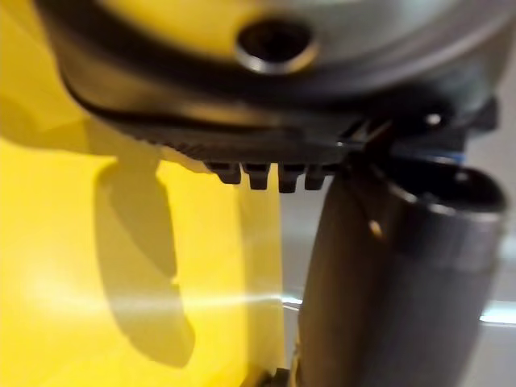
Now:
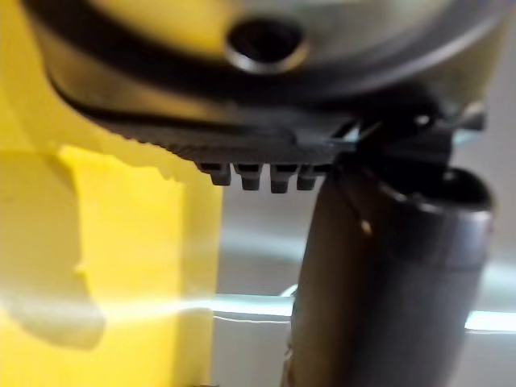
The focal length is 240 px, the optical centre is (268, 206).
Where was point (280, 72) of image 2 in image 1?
moved
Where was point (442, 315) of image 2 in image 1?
moved
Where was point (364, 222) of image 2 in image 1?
on the gripper
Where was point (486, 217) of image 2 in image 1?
on the gripper
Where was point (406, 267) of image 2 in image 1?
on the gripper
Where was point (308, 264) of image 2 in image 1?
on the gripper
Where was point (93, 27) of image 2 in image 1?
on the gripper
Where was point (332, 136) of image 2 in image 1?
on the gripper
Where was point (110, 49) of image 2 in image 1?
on the gripper
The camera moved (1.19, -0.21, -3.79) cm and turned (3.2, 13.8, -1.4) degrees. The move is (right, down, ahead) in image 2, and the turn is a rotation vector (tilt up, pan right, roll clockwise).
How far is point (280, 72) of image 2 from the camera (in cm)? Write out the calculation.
Same point in image 1: it moved, so can't triangulate
Depth by eye ≈ 4.5 cm
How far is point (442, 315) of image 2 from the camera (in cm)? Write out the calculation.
Same point in image 1: it moved, so can't triangulate
Depth by eye ≈ 4.7 cm
